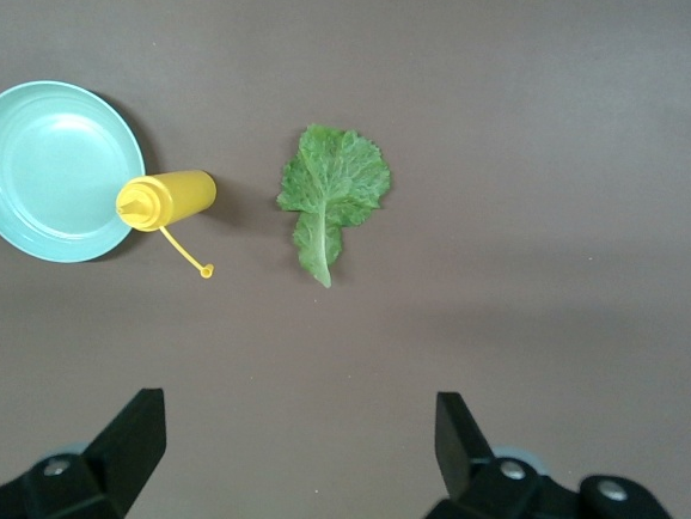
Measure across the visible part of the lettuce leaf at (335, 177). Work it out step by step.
True span ≈ 14.1 cm
Endpoints: (295, 244), (361, 135)
Span in the image = √((361 - 295)² + (244 - 135)²) = 127 px
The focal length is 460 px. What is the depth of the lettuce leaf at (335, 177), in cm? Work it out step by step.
Depth = focal length · true span / span in the image = 460 · 14.1 / 127 = 51.1 cm
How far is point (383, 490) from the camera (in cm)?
60.0
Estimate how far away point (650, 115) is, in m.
0.50
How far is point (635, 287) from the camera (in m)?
0.54
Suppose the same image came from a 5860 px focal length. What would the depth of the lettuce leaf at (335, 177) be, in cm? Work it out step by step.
Depth = focal length · true span / span in the image = 5860 · 14.1 / 127 = 650.6 cm
